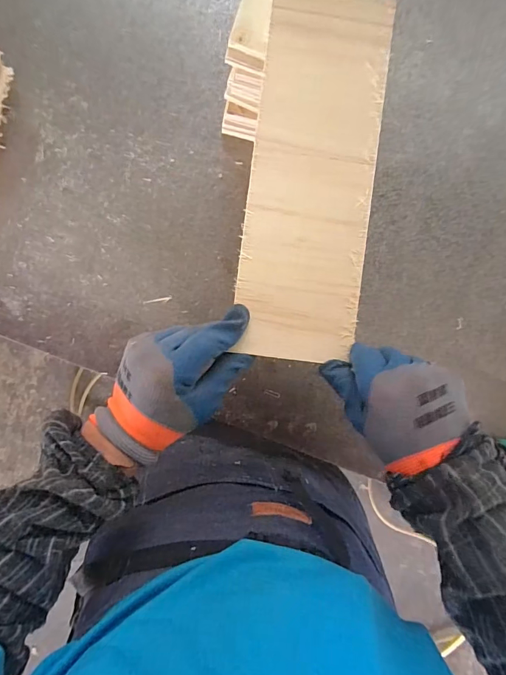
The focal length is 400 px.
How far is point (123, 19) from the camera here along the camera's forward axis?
53.0 centimetres

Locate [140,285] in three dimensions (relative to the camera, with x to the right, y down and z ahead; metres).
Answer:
(-0.151, -0.070, 0.543)

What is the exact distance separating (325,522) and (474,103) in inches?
23.90

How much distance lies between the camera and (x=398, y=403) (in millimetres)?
315

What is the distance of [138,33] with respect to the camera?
0.534m

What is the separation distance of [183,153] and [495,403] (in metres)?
0.565

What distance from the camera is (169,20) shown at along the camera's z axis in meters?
0.539

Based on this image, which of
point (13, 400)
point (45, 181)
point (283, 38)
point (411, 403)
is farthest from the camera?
point (13, 400)

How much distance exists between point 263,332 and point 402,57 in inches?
18.96

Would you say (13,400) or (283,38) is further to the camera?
(13,400)

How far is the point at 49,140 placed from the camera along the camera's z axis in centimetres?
52.8

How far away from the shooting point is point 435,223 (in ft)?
1.887

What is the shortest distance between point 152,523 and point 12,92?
56.0 cm

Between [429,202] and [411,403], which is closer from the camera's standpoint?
[411,403]

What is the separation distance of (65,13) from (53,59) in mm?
62

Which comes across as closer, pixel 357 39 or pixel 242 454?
pixel 357 39

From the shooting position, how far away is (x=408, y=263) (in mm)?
574

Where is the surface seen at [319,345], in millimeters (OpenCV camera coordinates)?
(62, 7, 371)

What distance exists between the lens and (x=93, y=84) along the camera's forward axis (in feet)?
1.752

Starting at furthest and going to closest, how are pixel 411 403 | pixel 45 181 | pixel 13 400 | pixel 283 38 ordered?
pixel 13 400 → pixel 45 181 → pixel 283 38 → pixel 411 403

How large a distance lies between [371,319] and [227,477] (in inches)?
11.26

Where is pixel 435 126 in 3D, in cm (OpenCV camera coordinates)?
(26.2, -30.3, 57.5)

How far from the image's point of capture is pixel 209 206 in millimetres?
547
